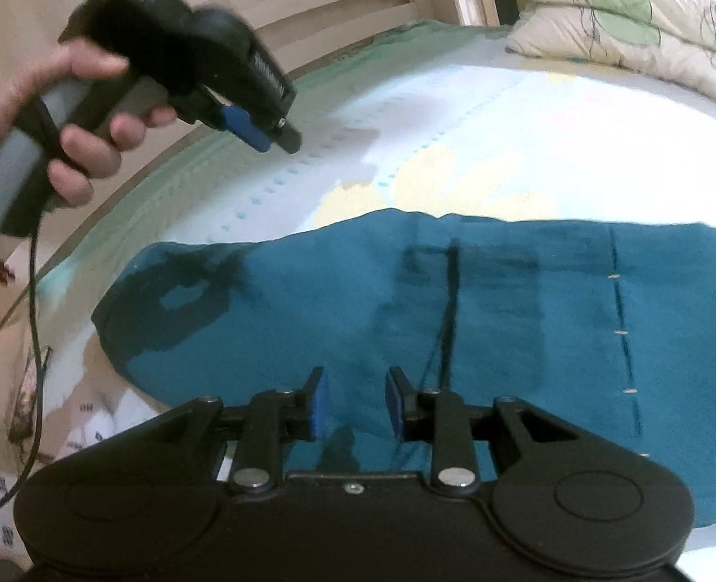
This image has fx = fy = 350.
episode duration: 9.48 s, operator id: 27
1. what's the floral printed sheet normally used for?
covering a bed
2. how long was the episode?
The episode lasted 9.48 s.
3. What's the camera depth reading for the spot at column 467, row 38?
The depth is 69.2 cm.
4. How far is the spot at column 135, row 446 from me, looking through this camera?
Estimated at 5.8 cm.
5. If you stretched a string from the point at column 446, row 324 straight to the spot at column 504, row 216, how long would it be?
~11.4 cm
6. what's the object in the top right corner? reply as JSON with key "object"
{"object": "pillow"}
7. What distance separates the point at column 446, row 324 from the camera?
Around 21.8 cm.
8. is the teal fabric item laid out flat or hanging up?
The teal fabric item is laid out flat.
